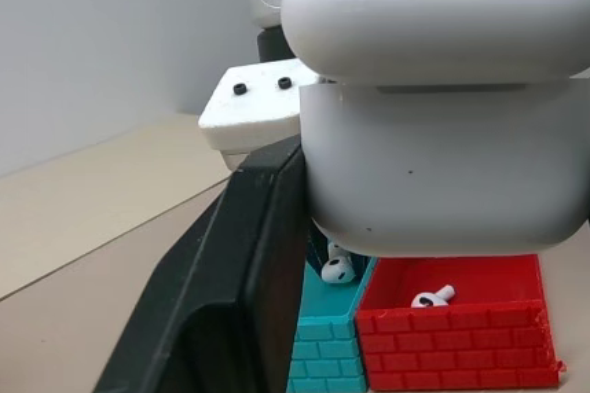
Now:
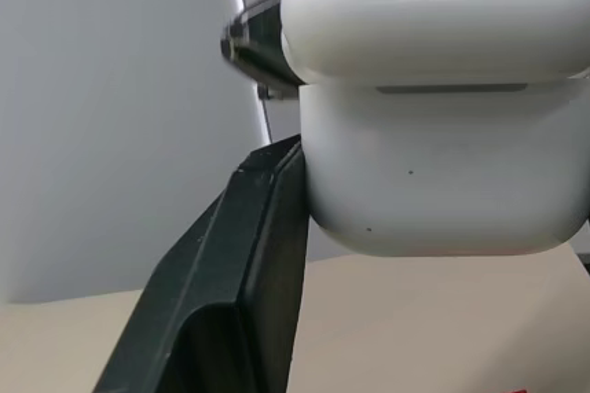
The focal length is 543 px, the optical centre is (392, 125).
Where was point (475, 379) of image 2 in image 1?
hidden
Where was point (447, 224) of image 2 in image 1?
moved
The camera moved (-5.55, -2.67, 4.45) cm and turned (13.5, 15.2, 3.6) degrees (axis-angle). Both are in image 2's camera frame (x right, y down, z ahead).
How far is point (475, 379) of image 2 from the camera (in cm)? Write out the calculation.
Same point in image 1: hidden, so can't triangulate
Estimated depth ≈ 32.2 cm
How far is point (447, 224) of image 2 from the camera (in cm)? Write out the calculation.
Same point in image 1: it moved, so can't triangulate
Estimated depth ≈ 8.8 cm
